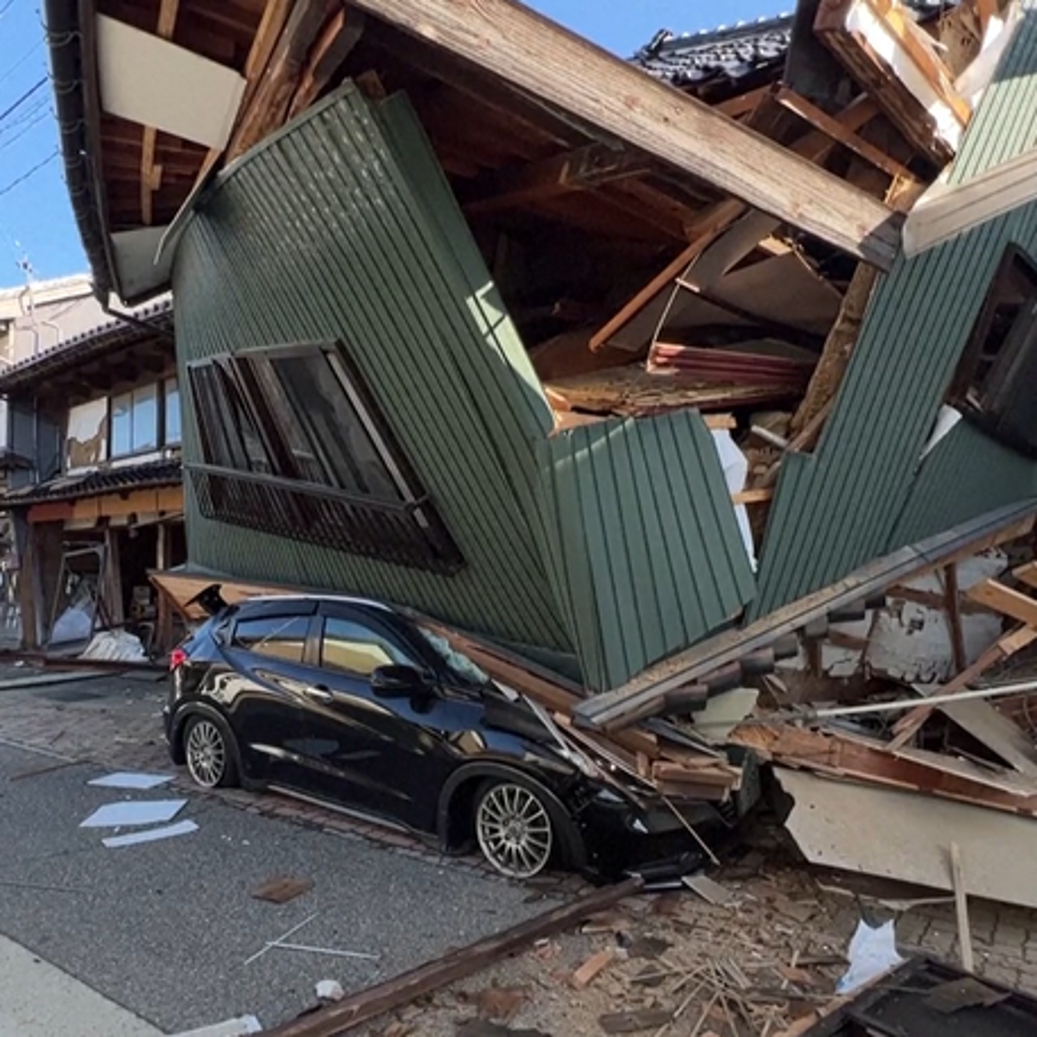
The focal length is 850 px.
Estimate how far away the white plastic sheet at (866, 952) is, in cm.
384.0
